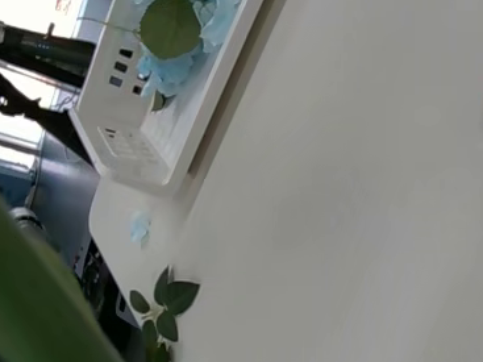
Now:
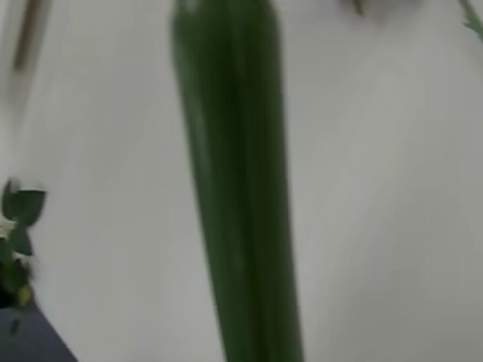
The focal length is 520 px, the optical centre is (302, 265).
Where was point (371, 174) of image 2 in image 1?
out of view
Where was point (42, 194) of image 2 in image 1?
[196, 286]
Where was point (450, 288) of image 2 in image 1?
out of view
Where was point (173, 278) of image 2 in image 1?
out of view
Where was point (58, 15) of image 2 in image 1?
[236, 130]
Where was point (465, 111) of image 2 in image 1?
out of view
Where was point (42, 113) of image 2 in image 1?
[207, 214]
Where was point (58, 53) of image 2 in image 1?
[231, 163]
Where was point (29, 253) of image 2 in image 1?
[174, 339]
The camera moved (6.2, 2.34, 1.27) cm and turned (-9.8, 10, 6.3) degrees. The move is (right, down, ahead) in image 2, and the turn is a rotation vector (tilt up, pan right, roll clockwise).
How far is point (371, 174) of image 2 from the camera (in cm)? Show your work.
Same point in image 1: out of view, so can't triangulate
Estimated depth ≈ 34.6 cm
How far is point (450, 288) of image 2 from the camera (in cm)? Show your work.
Same point in image 1: out of view, so can't triangulate
Estimated depth ≈ 31.5 cm
